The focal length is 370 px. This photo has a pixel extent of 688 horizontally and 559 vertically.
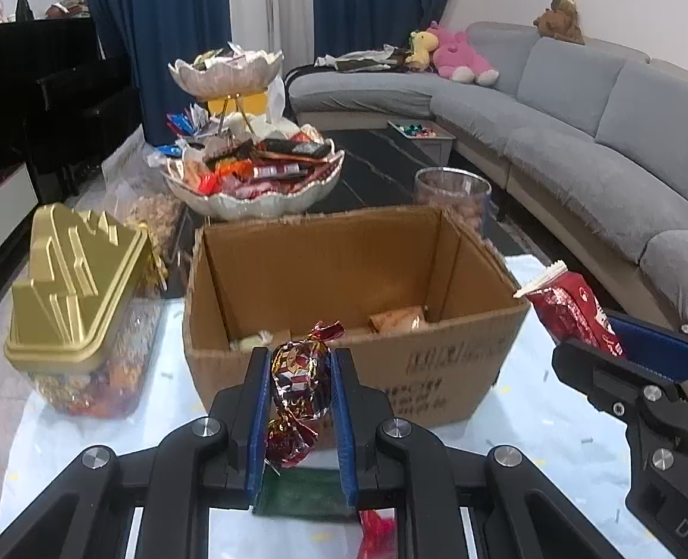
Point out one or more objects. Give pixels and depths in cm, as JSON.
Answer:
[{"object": "open cardboard box", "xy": [353, 278], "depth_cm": 36.6}]

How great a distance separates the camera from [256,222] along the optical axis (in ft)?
1.015

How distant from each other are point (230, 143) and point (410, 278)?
1.424 feet

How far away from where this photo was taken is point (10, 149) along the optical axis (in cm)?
102.8

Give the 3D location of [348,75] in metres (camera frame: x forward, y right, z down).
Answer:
(1.780, 0.050, -1.108)

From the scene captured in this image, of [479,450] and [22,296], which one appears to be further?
[479,450]

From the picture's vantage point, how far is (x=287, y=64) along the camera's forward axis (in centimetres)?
224.8

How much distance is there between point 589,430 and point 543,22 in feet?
7.405

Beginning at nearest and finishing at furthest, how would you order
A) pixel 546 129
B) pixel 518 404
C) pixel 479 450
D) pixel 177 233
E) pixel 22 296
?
pixel 22 296 → pixel 479 450 → pixel 518 404 → pixel 177 233 → pixel 546 129

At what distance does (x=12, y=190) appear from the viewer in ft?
3.277

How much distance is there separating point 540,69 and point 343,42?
1.386 meters

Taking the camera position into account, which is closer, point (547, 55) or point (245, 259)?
point (245, 259)

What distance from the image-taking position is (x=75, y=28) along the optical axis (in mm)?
1464

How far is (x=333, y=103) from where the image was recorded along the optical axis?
1.749 metres

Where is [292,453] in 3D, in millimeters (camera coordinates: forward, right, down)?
(109, -15, 57)

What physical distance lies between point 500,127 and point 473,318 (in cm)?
133.2

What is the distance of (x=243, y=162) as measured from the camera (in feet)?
1.629

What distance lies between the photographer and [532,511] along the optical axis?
5.8 centimetres
